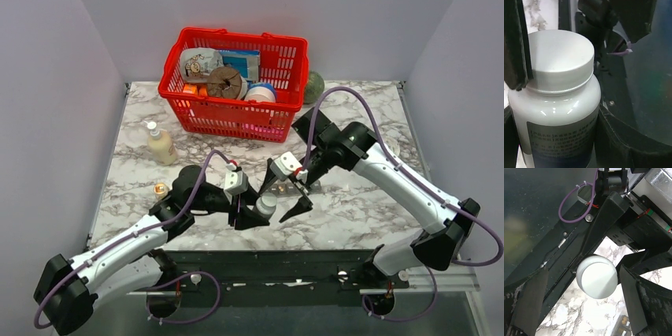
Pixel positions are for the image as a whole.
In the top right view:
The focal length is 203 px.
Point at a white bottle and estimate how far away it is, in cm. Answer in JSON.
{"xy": [560, 125], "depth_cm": 9.2}
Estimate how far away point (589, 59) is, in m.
0.09
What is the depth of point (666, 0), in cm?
71.2
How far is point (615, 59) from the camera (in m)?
0.49
